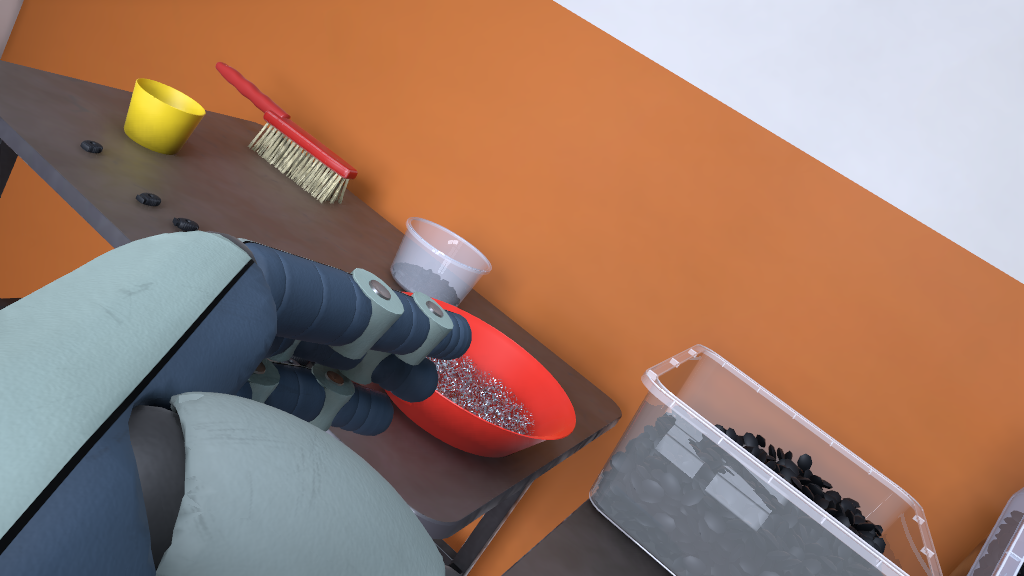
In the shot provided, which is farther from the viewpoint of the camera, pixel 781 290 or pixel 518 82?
pixel 518 82

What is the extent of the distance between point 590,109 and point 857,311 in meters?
0.44

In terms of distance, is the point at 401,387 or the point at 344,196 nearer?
the point at 401,387

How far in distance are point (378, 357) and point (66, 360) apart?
0.11 m

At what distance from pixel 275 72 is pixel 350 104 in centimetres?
16.6

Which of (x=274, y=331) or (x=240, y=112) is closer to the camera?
(x=274, y=331)

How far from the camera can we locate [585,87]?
1.06 metres

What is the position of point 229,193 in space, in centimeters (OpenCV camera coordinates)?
(-33.4, -11.2, 90.2)

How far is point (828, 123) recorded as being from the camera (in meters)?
0.94

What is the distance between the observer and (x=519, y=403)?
31.14 inches

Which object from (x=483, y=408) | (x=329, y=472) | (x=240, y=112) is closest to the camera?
(x=329, y=472)

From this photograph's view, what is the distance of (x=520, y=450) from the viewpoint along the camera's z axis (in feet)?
2.44

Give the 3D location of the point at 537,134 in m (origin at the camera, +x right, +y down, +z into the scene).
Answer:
(0.037, -0.220, 1.093)

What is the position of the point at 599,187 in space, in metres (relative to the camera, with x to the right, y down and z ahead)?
(0.121, -0.139, 1.057)

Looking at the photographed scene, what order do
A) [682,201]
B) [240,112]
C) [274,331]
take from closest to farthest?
[274,331] < [682,201] < [240,112]

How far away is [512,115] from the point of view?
110.8 cm

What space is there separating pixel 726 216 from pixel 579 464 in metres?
0.40

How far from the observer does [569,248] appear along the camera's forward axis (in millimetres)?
1077

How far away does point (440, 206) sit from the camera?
1.16 m

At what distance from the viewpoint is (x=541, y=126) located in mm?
1090

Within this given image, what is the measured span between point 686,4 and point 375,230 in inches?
20.57

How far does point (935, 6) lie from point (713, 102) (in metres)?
0.27

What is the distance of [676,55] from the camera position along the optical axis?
1010 mm
